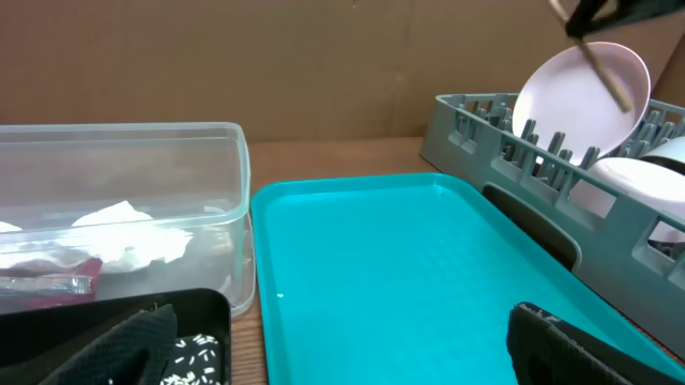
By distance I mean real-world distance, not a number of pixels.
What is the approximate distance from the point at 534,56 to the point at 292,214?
0.591m

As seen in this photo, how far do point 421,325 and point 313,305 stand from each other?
0.095 meters

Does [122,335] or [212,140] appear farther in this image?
[212,140]

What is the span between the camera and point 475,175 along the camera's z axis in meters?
0.498

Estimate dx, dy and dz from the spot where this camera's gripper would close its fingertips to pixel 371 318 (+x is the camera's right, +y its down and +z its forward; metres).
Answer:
(0.025, 0.074, 0.205)

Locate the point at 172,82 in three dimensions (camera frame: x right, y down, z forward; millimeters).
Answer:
(-257, -166, 518)

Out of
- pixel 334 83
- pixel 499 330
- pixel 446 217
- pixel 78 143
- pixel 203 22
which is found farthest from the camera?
pixel 334 83

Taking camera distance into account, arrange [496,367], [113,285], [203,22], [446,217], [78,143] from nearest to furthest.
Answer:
[113,285], [496,367], [78,143], [446,217], [203,22]

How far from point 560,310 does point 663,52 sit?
824 mm

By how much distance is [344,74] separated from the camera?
58.6 cm

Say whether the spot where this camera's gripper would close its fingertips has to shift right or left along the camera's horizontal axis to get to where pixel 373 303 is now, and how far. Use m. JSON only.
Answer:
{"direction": "right", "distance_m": 0.027}

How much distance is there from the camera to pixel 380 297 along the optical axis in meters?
0.322

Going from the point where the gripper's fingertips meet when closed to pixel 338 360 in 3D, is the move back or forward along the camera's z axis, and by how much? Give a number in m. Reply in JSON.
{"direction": "forward", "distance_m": 0.168}

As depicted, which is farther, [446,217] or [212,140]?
[446,217]

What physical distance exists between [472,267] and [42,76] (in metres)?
0.605

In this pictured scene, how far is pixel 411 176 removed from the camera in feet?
1.635

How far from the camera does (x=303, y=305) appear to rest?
30.6 cm

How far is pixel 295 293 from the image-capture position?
1.042ft

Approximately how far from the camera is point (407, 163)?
22.88 inches

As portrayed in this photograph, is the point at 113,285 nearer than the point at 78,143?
Yes

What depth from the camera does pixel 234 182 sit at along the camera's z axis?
0.388 meters

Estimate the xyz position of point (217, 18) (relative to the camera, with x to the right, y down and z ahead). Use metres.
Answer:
(-0.180, -0.250, 0.492)

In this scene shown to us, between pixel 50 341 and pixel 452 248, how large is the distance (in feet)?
1.179

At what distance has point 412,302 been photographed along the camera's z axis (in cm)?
32.0

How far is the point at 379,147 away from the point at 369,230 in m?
0.257

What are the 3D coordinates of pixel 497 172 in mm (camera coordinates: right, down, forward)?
(204, -28, 463)

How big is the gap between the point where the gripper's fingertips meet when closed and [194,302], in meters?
0.192
